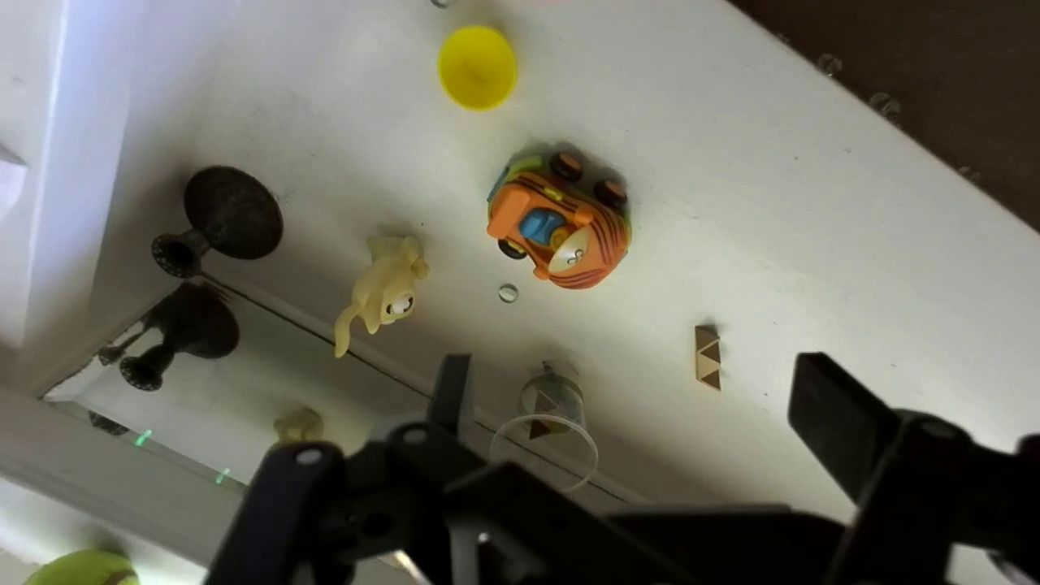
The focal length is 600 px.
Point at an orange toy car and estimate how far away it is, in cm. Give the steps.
Location: (557, 226)
Endpoints: (498, 181), (623, 257)
Size in pixels = sqrt((623 - 498)^2 + (257 - 181)^2) = 146 px
Real size ≈ 11.6 cm
Depth = focal length * real size / size in pixels = 600 * 11.6 / 146 = 47.7 cm
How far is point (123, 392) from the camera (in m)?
0.73
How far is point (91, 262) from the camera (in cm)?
44.2
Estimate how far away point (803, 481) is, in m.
0.64
